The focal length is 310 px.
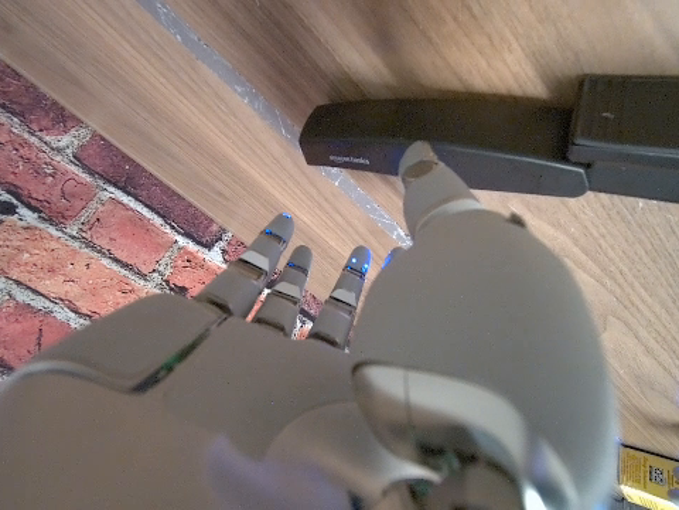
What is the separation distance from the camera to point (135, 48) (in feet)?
0.82

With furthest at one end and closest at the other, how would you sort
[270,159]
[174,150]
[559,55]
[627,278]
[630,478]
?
[630,478] → [174,150] → [270,159] → [627,278] → [559,55]

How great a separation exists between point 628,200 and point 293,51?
19.8 centimetres

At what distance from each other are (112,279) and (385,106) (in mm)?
379

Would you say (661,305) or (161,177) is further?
(161,177)

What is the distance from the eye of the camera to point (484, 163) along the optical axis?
14.4cm

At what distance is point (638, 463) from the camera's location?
391mm

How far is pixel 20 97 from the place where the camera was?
1.215 ft

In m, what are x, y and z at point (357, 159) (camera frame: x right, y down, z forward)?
(0.010, -0.050, 0.179)

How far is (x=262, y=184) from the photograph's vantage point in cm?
31.8

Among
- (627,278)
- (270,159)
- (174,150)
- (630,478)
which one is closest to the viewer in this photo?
(627,278)

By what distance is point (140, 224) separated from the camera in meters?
0.41

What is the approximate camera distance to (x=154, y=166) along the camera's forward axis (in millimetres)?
401

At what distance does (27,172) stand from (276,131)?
1.060 feet

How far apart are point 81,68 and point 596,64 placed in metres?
0.40

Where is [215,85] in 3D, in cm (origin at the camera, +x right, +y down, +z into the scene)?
(-9.1, -11.5, 23.8)

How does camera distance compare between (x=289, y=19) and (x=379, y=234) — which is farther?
(x=379, y=234)

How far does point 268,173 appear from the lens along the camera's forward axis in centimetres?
29.6

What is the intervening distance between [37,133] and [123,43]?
21.9 centimetres

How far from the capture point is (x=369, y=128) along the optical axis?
16.8cm

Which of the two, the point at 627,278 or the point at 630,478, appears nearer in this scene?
the point at 627,278

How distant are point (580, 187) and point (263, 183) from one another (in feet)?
0.84

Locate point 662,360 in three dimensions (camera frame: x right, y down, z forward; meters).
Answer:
(0.261, 0.079, 0.244)
